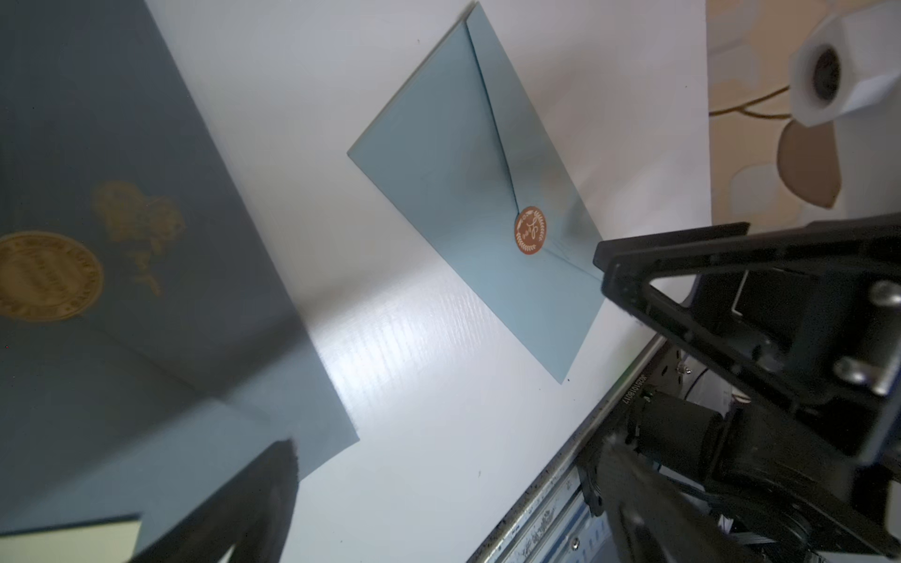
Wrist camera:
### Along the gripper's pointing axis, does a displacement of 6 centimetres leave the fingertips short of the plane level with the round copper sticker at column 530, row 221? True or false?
True.

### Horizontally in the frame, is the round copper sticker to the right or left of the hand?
Right.

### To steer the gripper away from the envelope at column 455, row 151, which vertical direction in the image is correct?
Down.

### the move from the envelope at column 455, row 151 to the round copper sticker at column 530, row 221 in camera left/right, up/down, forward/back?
Right by 5.1 centimetres, down by 2.9 centimetres and forward by 3.9 centimetres.

